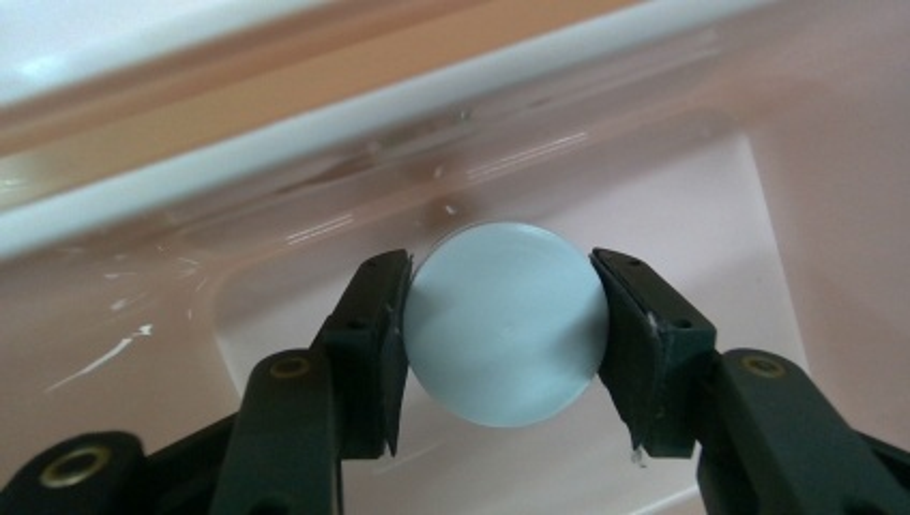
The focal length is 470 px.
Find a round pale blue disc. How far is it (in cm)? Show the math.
Location: (507, 299)
Edge pixels: (404, 325), (606, 325)
Span in pixels = 606 - 404 = 202 px
Physical span ≈ 3.7 cm
Distance from the camera = focal length * physical span / span in pixels = 470 * 3.7 / 202 = 8.6 cm
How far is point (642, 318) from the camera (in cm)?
7.5
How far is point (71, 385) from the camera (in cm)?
15.4
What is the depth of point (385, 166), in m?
0.15
